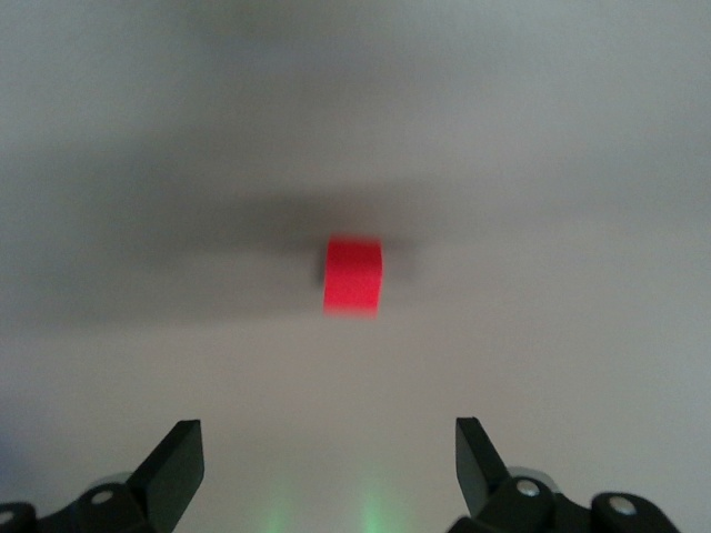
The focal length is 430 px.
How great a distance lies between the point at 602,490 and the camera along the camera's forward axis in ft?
1.434

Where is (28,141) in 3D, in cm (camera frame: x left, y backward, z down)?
(18.4, -23.7, -7.1)

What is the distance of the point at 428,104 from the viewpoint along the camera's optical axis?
224 mm

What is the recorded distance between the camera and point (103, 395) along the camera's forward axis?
36.1 centimetres

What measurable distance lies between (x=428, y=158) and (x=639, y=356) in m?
0.236

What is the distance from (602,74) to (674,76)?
3.6cm

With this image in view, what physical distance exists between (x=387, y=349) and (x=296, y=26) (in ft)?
0.724

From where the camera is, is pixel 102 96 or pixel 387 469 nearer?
pixel 102 96

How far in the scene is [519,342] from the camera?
1.049ft

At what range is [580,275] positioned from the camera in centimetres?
28.5

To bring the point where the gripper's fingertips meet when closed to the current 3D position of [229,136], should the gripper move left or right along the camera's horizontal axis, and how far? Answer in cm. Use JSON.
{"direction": "left", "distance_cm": 6.0}

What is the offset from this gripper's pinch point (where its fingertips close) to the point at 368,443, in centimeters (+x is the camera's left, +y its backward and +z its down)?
(-2.0, -23.1, 10.2)

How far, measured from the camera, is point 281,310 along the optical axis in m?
0.305

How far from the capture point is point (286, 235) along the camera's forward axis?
0.270 m

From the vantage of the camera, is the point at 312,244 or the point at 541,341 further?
the point at 541,341

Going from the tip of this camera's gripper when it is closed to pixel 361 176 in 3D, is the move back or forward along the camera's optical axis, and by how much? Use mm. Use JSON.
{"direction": "forward", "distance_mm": 83}

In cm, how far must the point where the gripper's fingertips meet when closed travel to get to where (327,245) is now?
13.3

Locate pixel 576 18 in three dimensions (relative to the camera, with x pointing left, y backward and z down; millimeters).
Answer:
(-103, -201, -118)

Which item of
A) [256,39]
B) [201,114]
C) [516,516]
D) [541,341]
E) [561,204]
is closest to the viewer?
[516,516]

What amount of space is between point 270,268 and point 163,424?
20.8 centimetres

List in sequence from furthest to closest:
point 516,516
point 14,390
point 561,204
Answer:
point 14,390, point 561,204, point 516,516

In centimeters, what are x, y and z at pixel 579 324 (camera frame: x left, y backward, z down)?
(-16.0, -31.0, 4.1)

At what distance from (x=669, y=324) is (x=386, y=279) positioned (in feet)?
0.691

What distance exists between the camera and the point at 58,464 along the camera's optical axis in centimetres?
42.2

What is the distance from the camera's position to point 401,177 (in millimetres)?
247

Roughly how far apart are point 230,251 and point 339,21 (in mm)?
149
